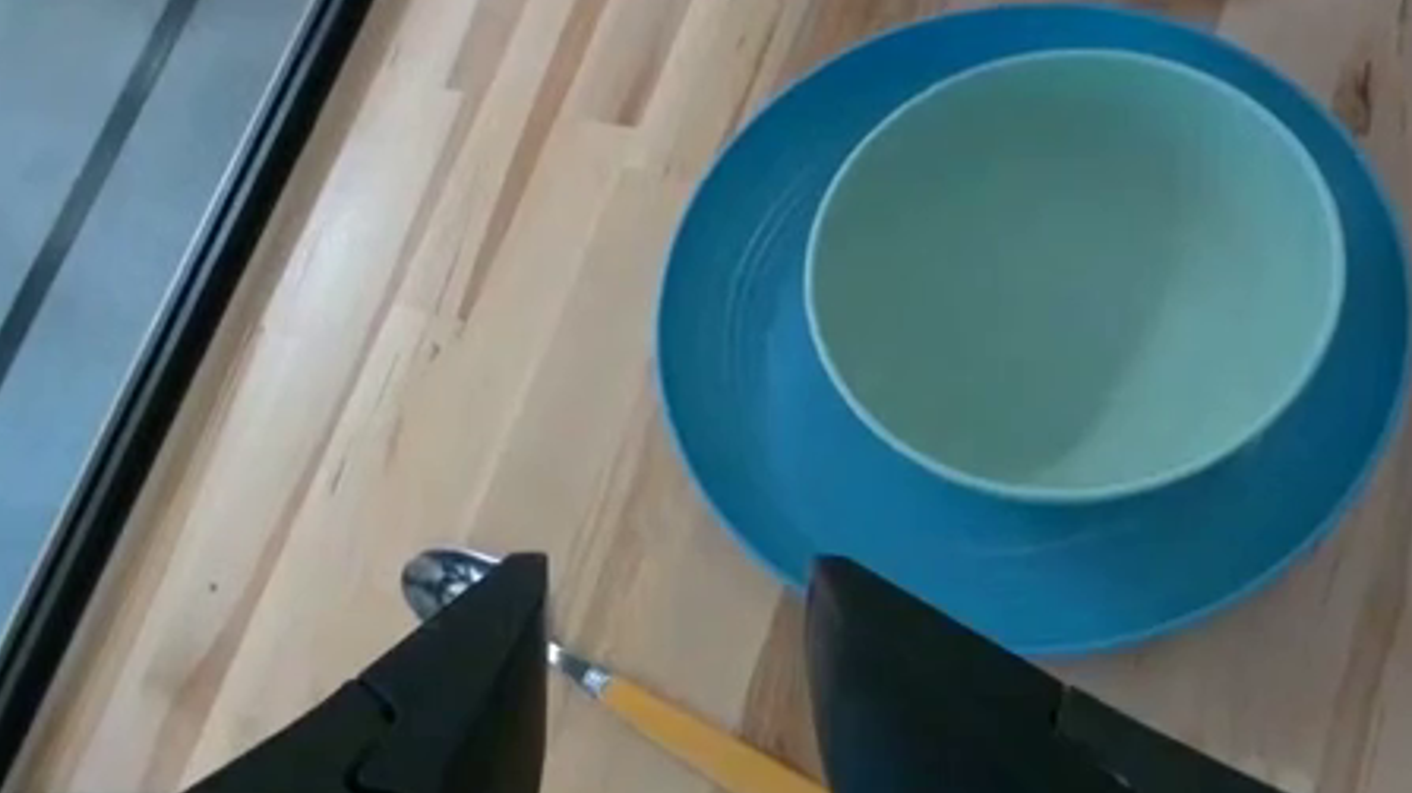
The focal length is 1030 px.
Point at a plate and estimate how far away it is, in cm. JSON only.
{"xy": [1075, 579], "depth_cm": 33.6}
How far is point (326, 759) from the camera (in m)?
0.063
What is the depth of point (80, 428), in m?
1.816
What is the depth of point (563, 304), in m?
0.462
